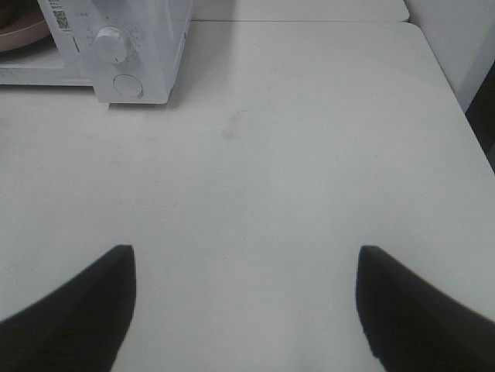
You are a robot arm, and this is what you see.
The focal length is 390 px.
how far is the microwave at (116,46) in front of gripper along the direction its pointing
No need to be exact. Reply in plain English.
36 cm or so.
what's the in-plane offset to the microwave from the tool tip's line
No need to be exact. Reply in plain English.
That's 14 cm left and 5 cm up.
